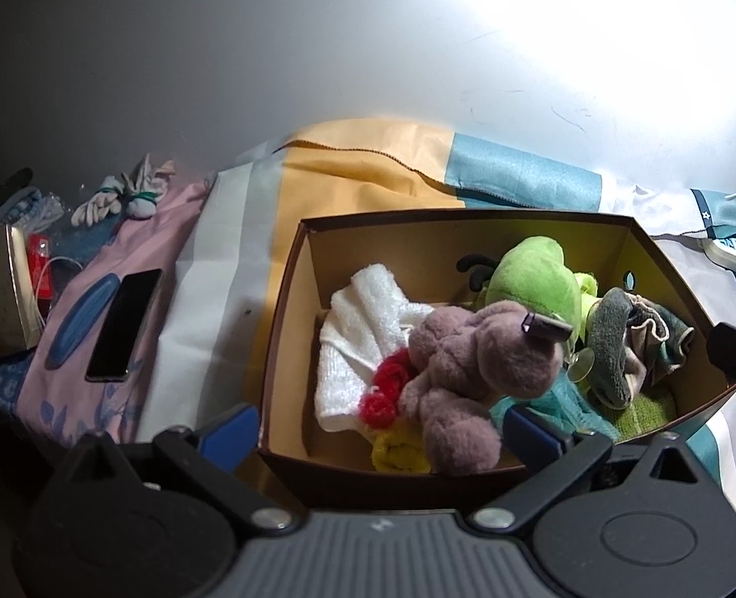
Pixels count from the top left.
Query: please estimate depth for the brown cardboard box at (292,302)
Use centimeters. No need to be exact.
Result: 28 cm
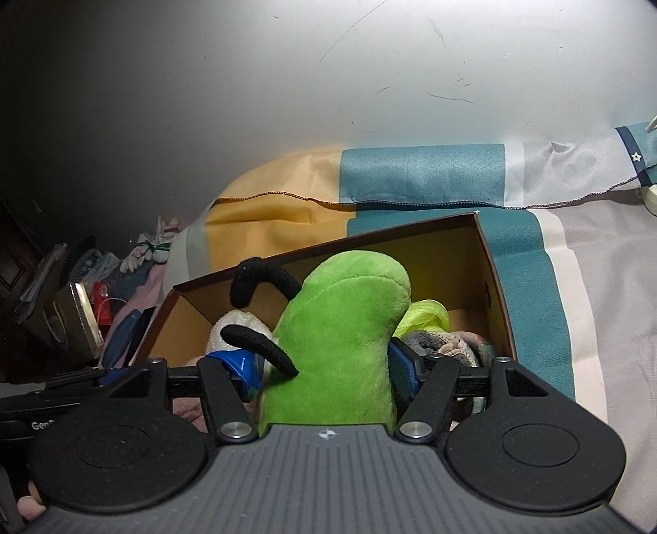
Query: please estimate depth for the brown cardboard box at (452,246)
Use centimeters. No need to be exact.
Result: 23 cm
